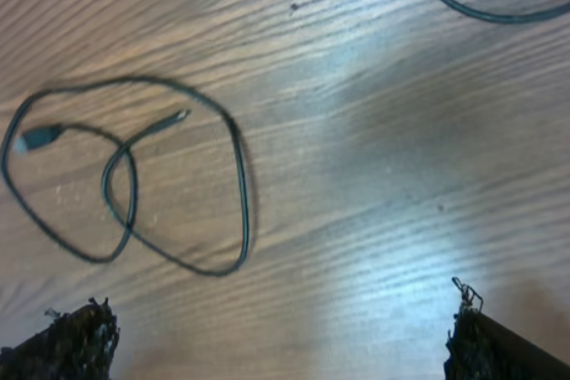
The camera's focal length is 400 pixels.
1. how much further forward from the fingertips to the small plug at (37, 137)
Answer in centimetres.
24.3
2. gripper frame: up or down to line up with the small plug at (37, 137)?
down
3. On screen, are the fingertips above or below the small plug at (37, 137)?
below
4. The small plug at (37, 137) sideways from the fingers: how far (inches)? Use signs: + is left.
8.2
